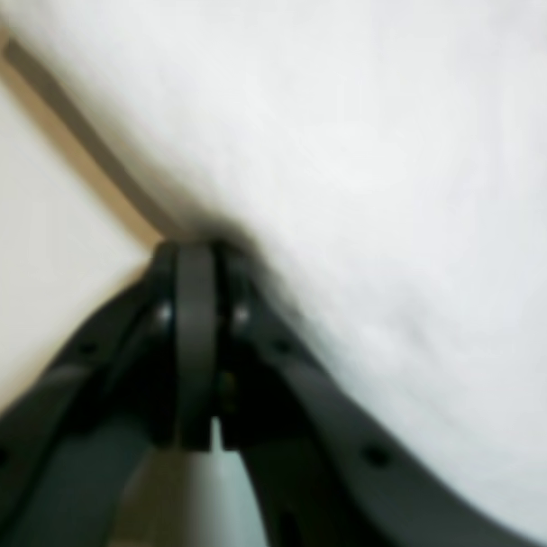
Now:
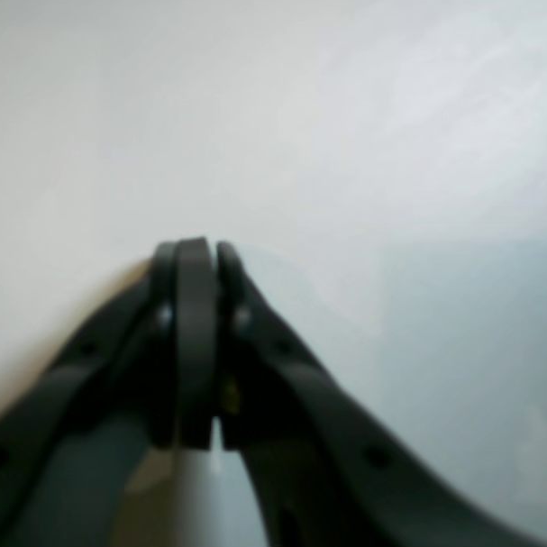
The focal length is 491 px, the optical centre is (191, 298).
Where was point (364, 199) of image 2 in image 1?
hidden
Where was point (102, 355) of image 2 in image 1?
on the gripper
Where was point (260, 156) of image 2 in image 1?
hidden
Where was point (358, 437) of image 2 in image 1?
on the gripper
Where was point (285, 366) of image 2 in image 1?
on the gripper
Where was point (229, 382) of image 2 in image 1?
on the gripper
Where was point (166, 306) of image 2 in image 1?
on the gripper
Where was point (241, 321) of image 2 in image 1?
on the gripper
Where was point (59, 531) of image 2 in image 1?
on the gripper
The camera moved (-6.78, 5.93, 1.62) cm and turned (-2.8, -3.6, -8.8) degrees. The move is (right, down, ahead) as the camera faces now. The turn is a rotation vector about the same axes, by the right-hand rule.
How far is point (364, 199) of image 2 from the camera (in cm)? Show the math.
In image 1: hidden, so can't triangulate
Estimated depth ≈ 12.5 cm
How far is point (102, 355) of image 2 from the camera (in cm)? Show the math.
In image 1: it moves with the camera, so can't triangulate
Estimated depth ≈ 8.6 cm
